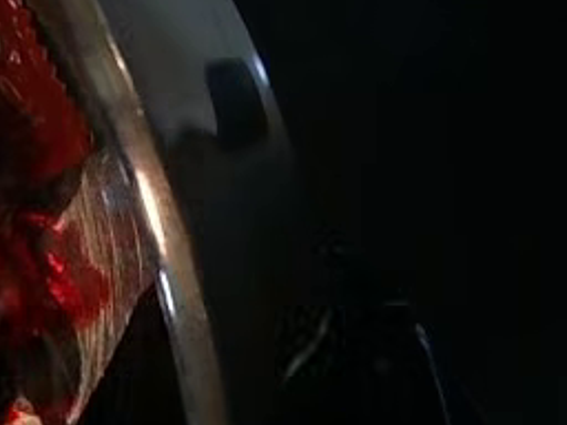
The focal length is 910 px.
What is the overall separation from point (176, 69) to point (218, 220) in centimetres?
1.3

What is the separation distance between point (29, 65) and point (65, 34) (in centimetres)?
6.3

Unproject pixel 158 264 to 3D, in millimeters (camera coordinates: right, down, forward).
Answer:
(-10, 4, 69)

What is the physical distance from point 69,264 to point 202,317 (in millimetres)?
68

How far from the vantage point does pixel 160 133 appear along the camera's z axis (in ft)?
0.225

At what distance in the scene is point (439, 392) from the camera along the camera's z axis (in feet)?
0.239

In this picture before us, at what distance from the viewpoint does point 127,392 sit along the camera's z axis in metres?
0.073

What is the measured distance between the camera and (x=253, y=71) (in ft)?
0.273

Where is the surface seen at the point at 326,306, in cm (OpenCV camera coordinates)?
(0.4, 0.8, 8.0)

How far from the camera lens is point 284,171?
0.268 feet

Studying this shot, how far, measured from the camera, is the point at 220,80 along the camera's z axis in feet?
0.257

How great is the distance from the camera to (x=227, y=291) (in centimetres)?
7.2

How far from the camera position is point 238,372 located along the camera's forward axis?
0.072 m

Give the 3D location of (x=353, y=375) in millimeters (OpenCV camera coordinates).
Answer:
(6, 13, 75)

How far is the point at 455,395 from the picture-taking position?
7.4 cm
